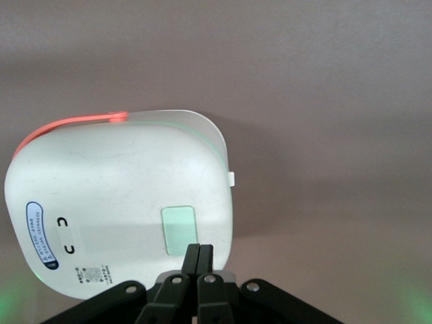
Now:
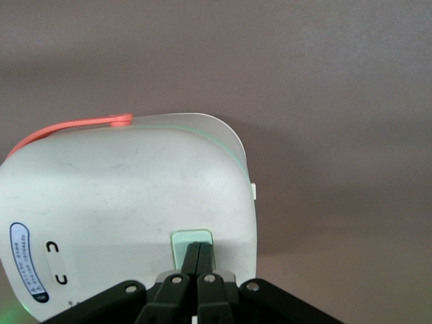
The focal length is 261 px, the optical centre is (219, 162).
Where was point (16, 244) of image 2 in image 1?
[31, 219]
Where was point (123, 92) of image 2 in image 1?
[116, 90]
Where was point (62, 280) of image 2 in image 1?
[70, 250]
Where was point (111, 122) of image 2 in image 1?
[109, 118]
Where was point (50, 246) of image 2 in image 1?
[61, 221]
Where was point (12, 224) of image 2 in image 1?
[28, 203]
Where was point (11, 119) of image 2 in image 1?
[10, 112]
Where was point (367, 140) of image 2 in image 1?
[332, 134]
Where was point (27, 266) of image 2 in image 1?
[40, 238]
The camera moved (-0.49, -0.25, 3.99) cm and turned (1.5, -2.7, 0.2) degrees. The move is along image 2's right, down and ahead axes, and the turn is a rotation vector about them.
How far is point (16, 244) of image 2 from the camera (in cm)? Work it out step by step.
In image 1: (31, 219)
Lens distortion: small
Without the rotation = (31, 219) rotated by (-1.5, 2.7, -0.2) degrees = (48, 225)
Shift in x = 48 - 16 = 32 px
Pixels from centre = 48 - 219 = -171 px
Depth = (focal length × move right - pixels from centre × move ahead) / shift = (261 × (-0.49) - (-171) × 3.99) / 32 = (-127.89 - (-682.29)) / 32 = 554.4 / 32 = 17.3 cm
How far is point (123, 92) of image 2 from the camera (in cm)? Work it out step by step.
In image 1: (116, 90)
Lens distortion: small
Without the rotation = (116, 90) rotated by (-1.5, 2.7, -0.2) degrees = (130, 99)
Shift in x = 130 - 123 = 7 px, too small to triangulate
Depth by eye ≈ 31.6 cm
